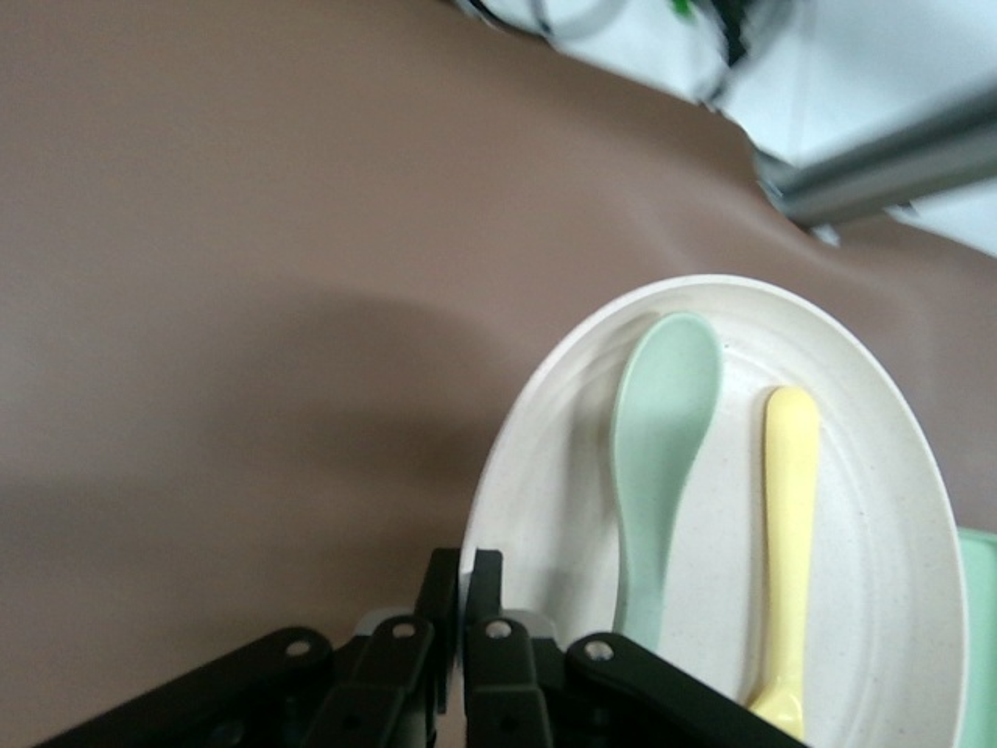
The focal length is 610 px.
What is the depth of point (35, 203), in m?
0.25
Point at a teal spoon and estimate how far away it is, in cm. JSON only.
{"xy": [670, 385], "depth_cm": 17.9}
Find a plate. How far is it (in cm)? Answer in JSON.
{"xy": [888, 600], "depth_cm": 21.1}
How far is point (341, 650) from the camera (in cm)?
12.0
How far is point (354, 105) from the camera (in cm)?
30.3
